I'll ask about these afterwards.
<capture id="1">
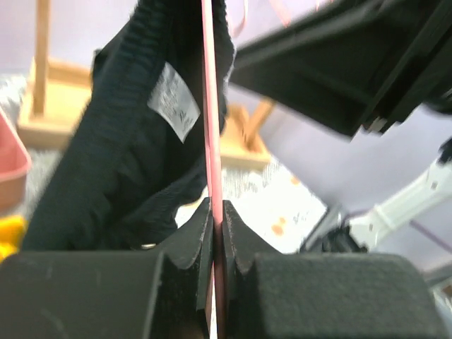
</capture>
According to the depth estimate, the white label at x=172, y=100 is 17 cm from the camera.
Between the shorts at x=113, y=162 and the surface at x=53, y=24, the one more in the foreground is the shorts at x=113, y=162.
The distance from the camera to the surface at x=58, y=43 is 68 cm.
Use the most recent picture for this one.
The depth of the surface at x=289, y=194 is 78 cm.
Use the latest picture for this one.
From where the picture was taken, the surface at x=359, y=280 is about 3 cm away.
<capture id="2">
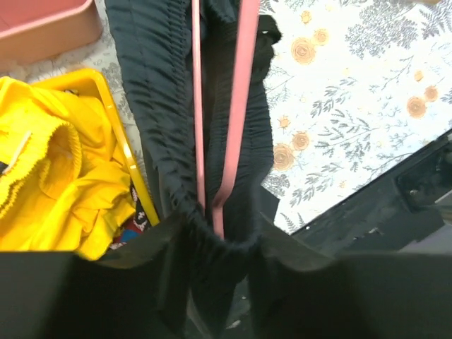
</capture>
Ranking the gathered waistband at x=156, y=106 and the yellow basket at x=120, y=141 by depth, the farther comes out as the yellow basket.
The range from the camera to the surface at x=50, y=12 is 36 cm.
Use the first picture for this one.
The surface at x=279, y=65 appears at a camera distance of 16 cm.
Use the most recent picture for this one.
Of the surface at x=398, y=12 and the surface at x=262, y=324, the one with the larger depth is the surface at x=398, y=12.
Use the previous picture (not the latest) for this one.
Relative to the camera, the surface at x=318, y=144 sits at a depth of 82 cm.
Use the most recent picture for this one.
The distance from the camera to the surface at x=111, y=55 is 38 cm.
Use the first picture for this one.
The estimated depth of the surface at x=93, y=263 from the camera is 3 cm.
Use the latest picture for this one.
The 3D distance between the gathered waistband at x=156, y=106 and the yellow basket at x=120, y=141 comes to 22 cm.
